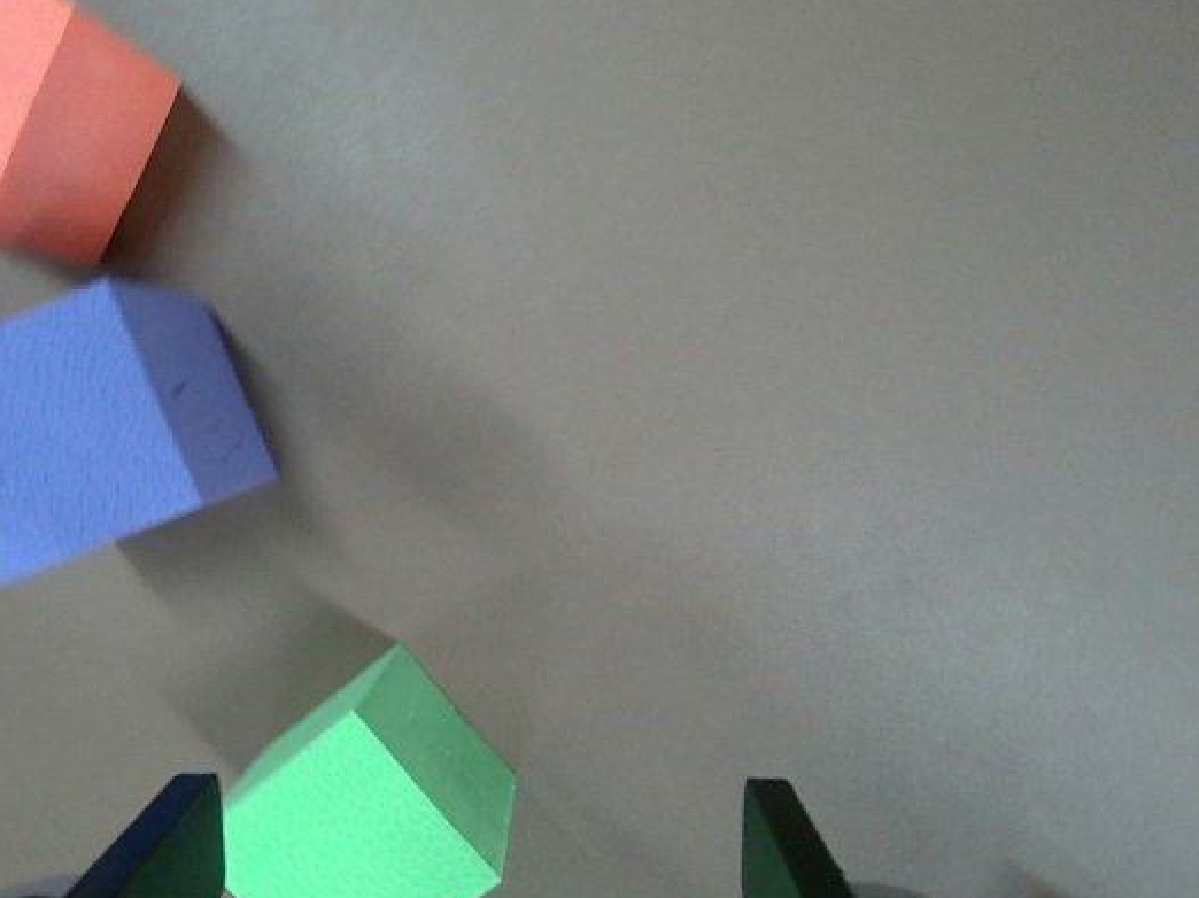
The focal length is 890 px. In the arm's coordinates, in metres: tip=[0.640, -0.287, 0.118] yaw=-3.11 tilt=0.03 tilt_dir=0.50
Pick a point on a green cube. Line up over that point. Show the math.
Green cube: pixel (370, 823)
Where the gripper would land: (517, 645)
Offset right in the picture: about -0.036 m
Offset up in the picture: about -0.031 m
Picture right, in the arm's axes = (cos(yaw), sin(yaw)) = (cos(-3.11), sin(-3.11)) = (-1.000, -0.032)
Picture up, in the arm's axes = (-sin(yaw), cos(yaw)) = (0.032, -1.000)
Move = offset right * picture right + offset up * picture up = -0.036 * (-1.000, -0.032) + (-0.031) * (0.032, -1.000) = (0.035, 0.032) m
New position = tip + move = (0.640, -0.287) + (0.035, 0.032) = (0.675, -0.255) m
Distance to move = sqrt(0.035^2 + 0.032^2) = 0.047 m
Lined up already (within 0.02 m)? 0.047 >= 0.02, so no
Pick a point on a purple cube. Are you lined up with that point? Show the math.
Purple cube: pixel (88, 423)
Where the gripper would land: (517, 645)
Offset right in the picture: about -0.103 m
Offset up in the picture: about 0.075 m
Picture right, in the arm's axes = (cos(yaw), sin(yaw)) = (cos(-3.11), sin(-3.11)) = (-1.000, -0.032)
Picture up, in the arm's axes = (-sin(yaw), cos(yaw)) = (0.032, -1.000)
Move = offset right * picture right + offset up * picture up = -0.103 * (-1.000, -0.032) + 0.075 * (0.032, -1.000) = (0.105, -0.072) m
New position = tip + move = (0.640, -0.287) + (0.105, -0.072) = (0.745, -0.359) m
Distance to move = sqrt(0.105^2 + (-0.072)^2) = 0.127 m
Lined up (within 0.02 m)? 0.127 >= 0.02, so no
